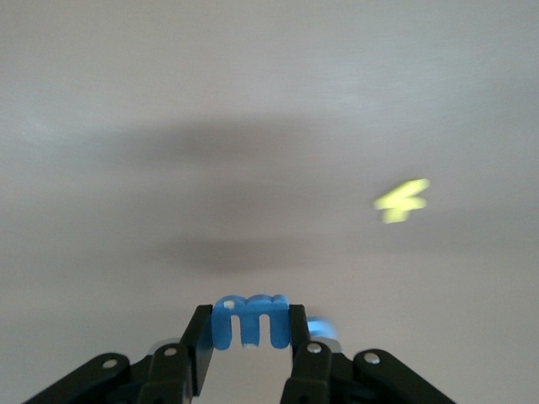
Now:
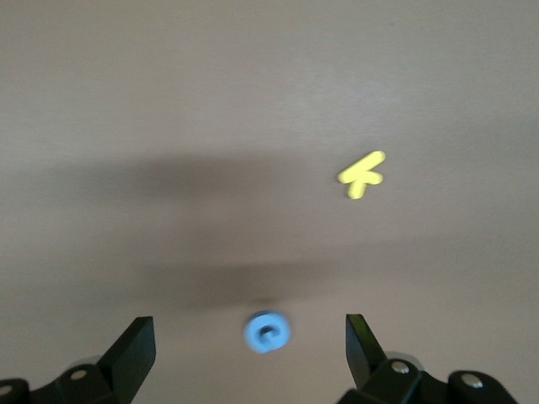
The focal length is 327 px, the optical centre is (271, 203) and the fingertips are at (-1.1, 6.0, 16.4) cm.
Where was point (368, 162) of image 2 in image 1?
[408, 189]
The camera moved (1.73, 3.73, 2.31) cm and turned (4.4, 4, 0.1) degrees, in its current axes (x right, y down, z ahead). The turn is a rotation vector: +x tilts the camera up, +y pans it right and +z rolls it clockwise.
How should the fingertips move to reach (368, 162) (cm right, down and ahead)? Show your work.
In image 1: (408, 189)
Lens distortion: small
Without the rotation = (408, 189) rotated by (-4.4, -4, -0.1) degrees = (382, 214)
Parallax in y = 214 - 162 = 52 px
Pixels from centre = 214 - 203 = 11 px
Depth = (focal length × move down - pixels from centre × move ahead) / parallax = (327 × 3.73 - 11 × 2.31) / 52 = (1219.71 - 25.41) / 52 = 1194.3 / 52 = 23.0 cm
Right of the camera = (x - centre x) × depth / focal length = (368 - 271) × 23.0 / 327 = 6.8 cm
Down from the camera = (y - centre y) × depth / focal length = (162 - 203) × 23.0 / 327 = -2.9 cm
Offset = (right, down, depth) - fingertips = (6.8, -2.9, 23.0) - (-1.1, 6.0, 16.4) = (7.9, -8.9, 6.6) cm
Would the fingertips close on that exact spot? no
